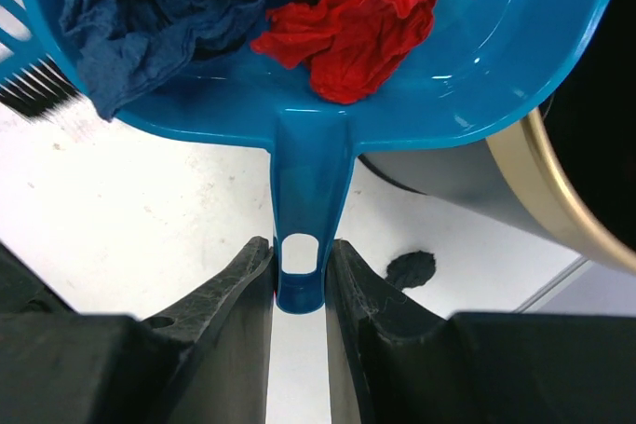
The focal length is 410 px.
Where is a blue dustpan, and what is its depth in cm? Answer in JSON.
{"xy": [497, 55], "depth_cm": 10.2}
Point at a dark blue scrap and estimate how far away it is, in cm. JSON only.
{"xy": [143, 23], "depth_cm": 8.3}
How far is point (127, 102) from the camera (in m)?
0.08
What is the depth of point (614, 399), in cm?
3.0
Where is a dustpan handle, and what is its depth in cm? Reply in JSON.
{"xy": [311, 154], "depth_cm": 10.4}
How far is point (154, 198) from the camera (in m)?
0.37
